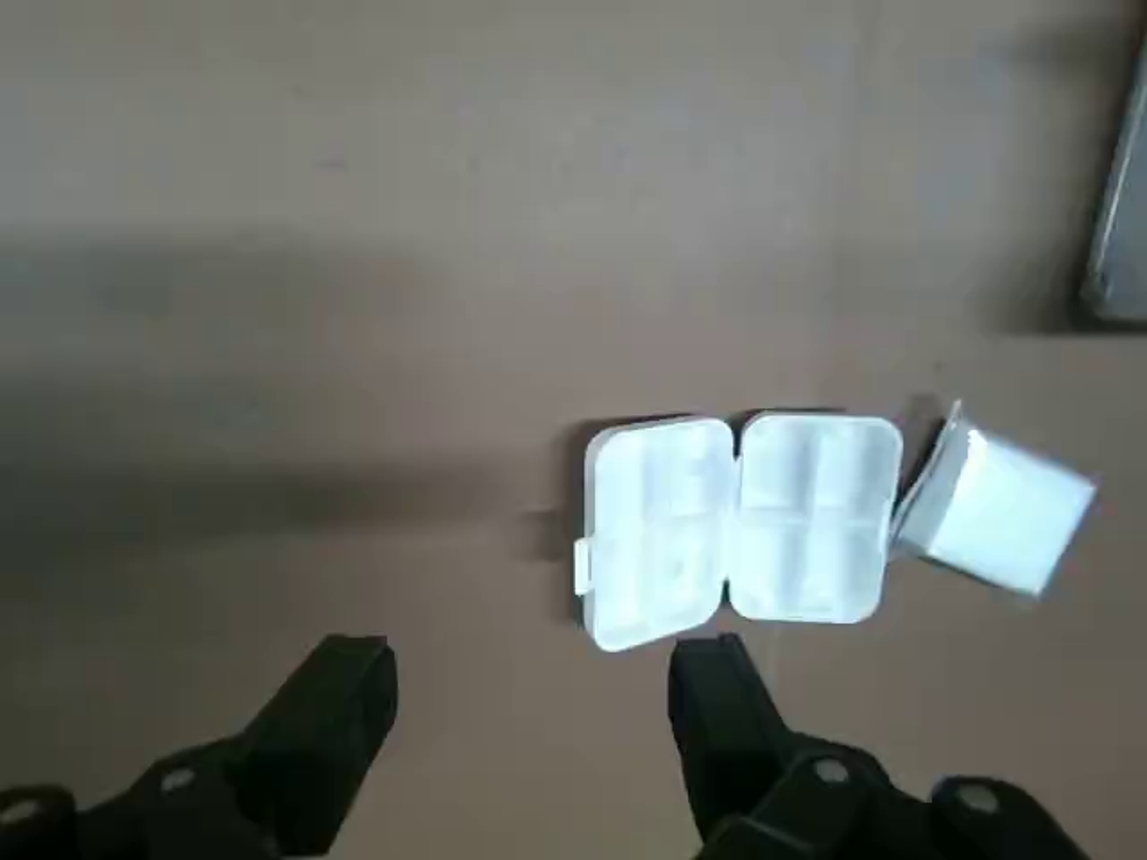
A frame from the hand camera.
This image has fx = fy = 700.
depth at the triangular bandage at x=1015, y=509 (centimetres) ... 37.2
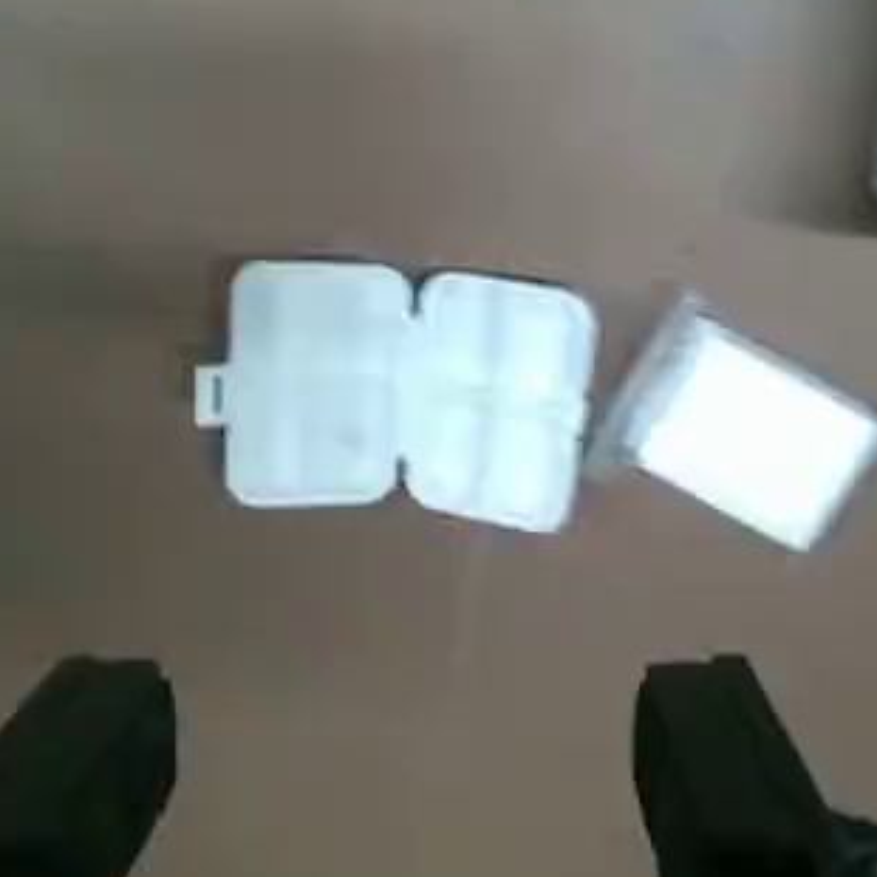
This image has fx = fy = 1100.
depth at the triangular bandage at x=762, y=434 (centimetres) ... 49.3
